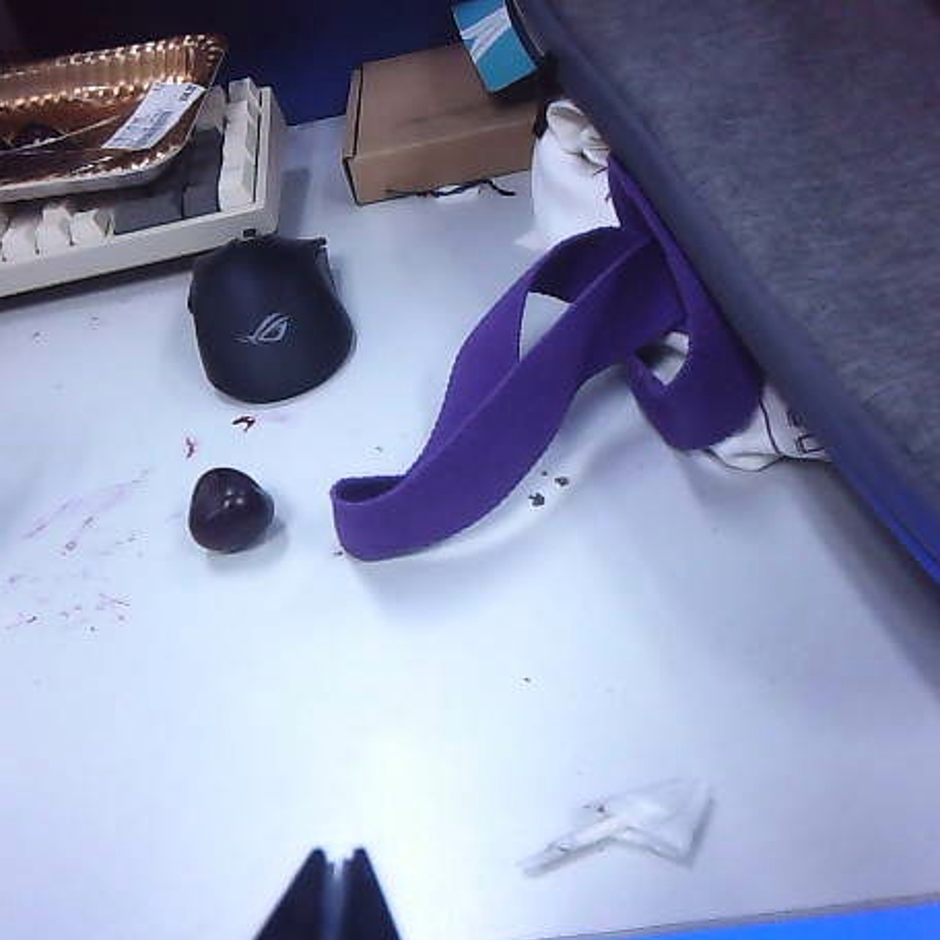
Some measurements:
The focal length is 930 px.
L/R offset to the black mouse at (271,314) from the tips in millimetres?
Left 63 millimetres
which way to nudge the arm for the cherry at (229,510), left or right
Left
With respect to the gripper, is the purple strap at (516,413) located on the left or on the right?
Right
